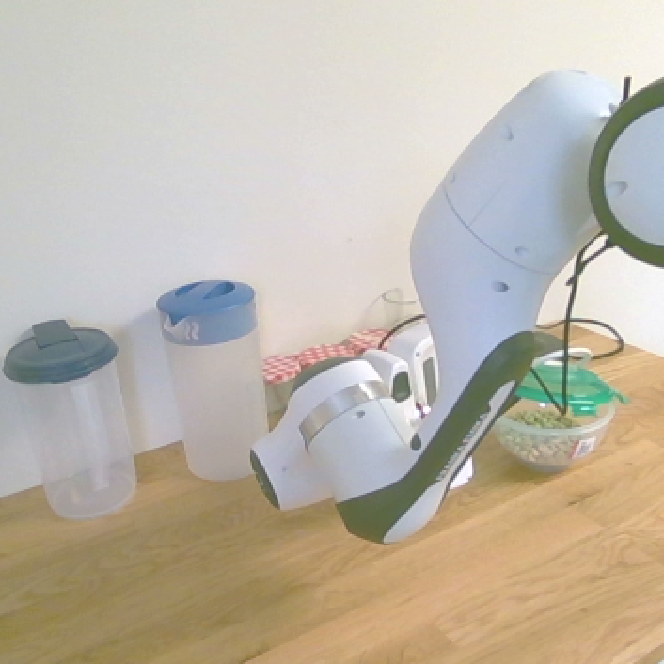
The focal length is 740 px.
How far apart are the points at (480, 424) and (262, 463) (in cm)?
24.5
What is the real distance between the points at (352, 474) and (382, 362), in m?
0.172
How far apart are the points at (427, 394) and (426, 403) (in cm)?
1.1
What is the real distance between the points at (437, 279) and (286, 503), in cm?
31.5
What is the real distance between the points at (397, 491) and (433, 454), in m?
0.056
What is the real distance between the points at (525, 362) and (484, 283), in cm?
7.7
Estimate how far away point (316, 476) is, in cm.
73.5
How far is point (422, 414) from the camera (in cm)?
80.8
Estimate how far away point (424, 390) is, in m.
0.815
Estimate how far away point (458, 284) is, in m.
0.517
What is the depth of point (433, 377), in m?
0.814
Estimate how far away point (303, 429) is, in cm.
69.5
